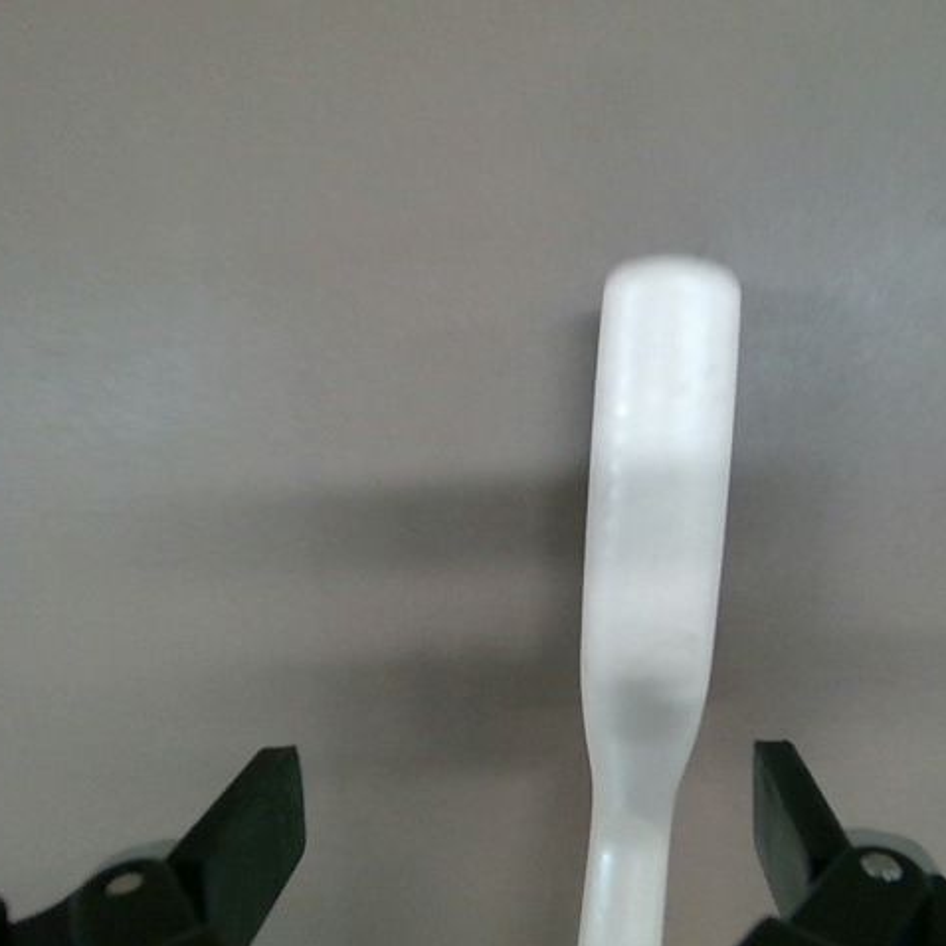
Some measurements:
Straight-line range from the fingertips to the handle at (663,555): 6.0 centimeters.
